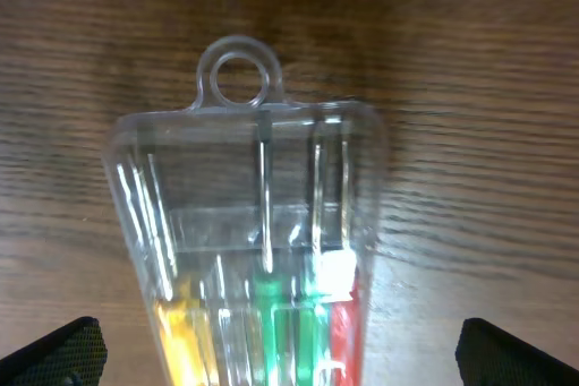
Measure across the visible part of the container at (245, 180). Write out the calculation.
True size ≈ 8.5 cm
Edge pixels: (122, 222), (377, 220)
Size in the image = √((377 − 122)² + (222 − 220)²) = 255 px
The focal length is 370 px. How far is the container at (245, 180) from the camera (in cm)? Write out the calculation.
Distance = focal length × true size / size in the image = 370 × 8.5 / 255 = 12.3 cm
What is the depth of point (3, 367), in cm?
6.6
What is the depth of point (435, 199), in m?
0.121
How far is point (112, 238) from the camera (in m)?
0.124
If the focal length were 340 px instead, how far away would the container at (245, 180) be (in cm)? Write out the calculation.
Distance = focal length × true size / size in the image = 340 × 8.5 / 255 = 11.3 cm
